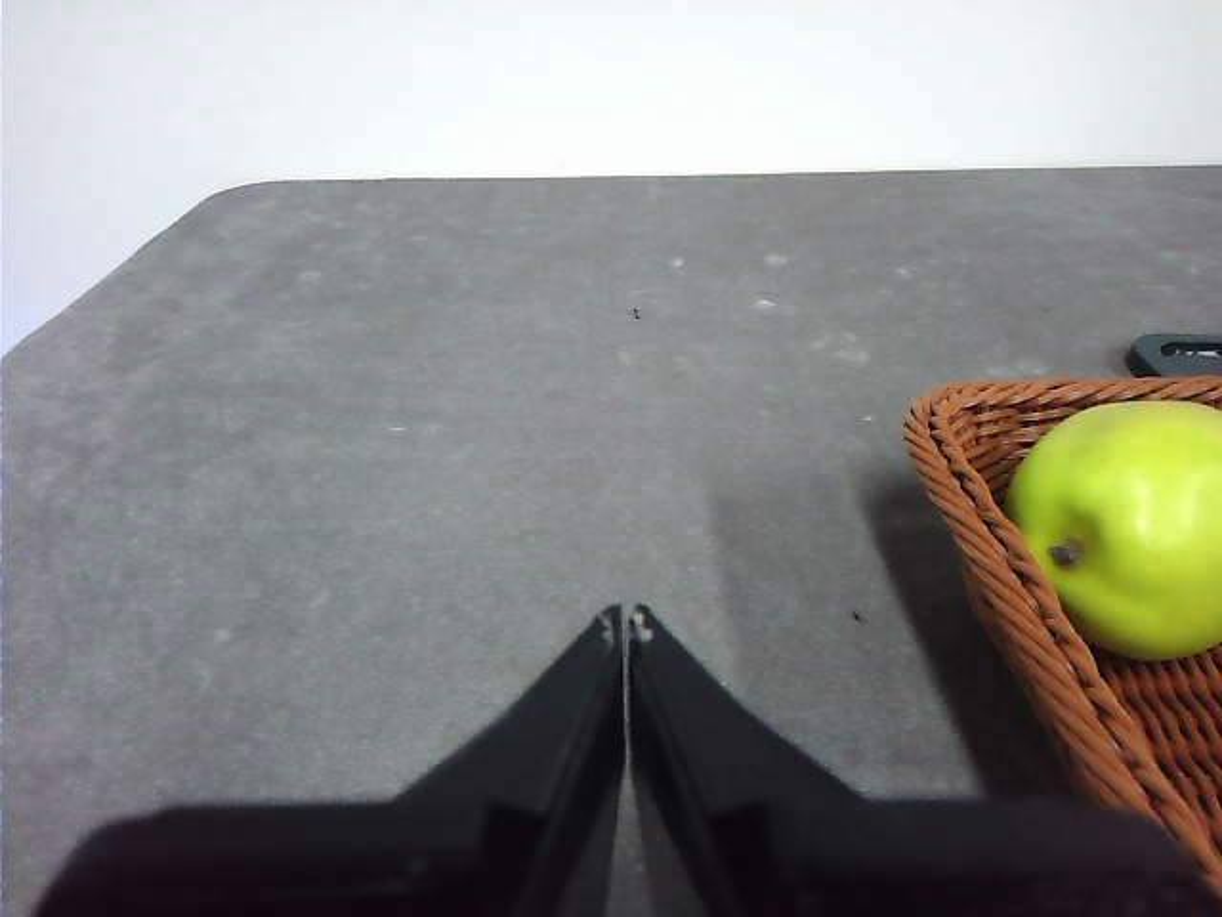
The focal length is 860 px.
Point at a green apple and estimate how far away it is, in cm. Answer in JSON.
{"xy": [1127, 528], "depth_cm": 22.7}
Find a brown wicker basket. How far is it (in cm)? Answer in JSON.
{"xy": [993, 554], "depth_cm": 22.6}
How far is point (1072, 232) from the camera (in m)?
0.607
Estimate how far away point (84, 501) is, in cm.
36.4
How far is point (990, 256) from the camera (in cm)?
57.2
